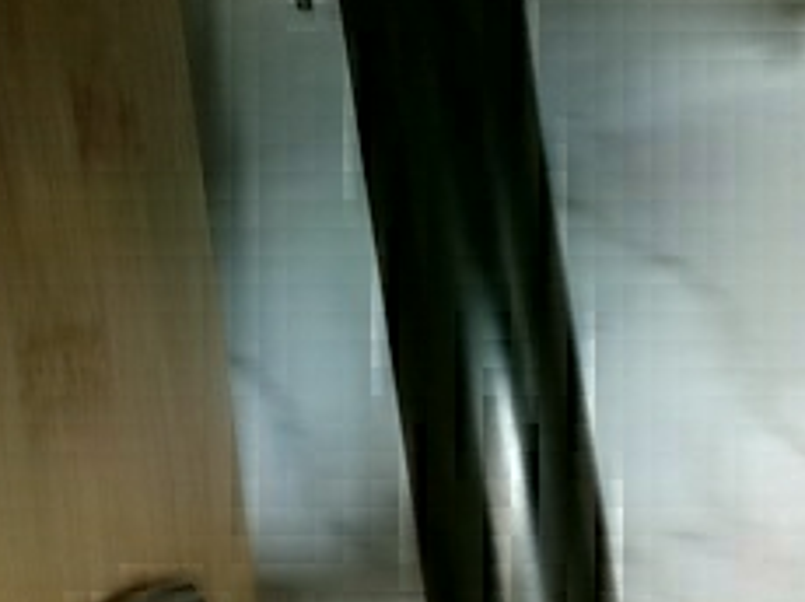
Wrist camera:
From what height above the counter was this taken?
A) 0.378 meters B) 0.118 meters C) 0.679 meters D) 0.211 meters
D

